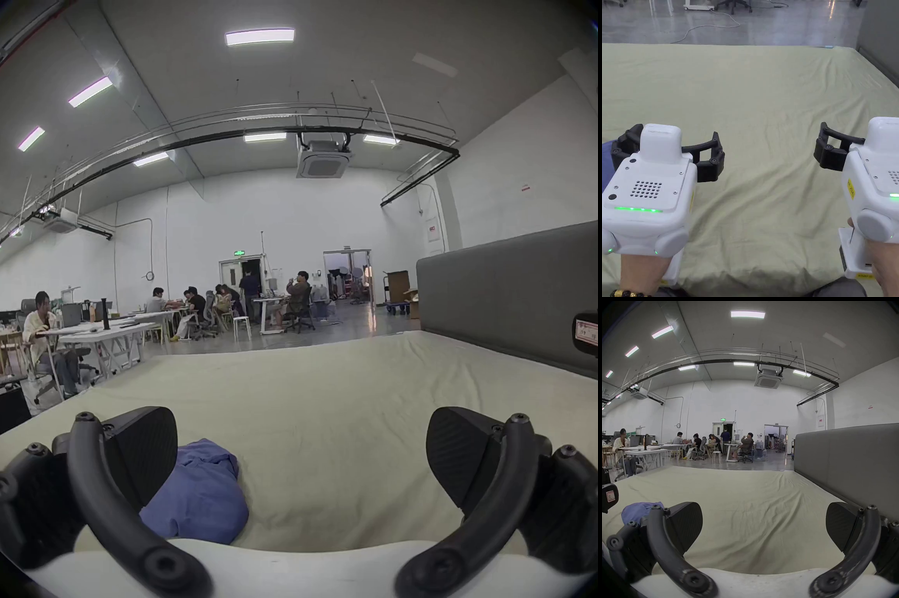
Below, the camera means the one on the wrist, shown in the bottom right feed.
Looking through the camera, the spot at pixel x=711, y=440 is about 5.89 m away.
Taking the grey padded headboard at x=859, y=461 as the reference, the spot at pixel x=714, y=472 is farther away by 0.86 m.
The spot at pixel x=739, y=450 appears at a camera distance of 4.65 m.
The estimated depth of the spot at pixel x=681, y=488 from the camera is 0.75 m.
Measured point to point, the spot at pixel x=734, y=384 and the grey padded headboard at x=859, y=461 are 8.21 m apart.
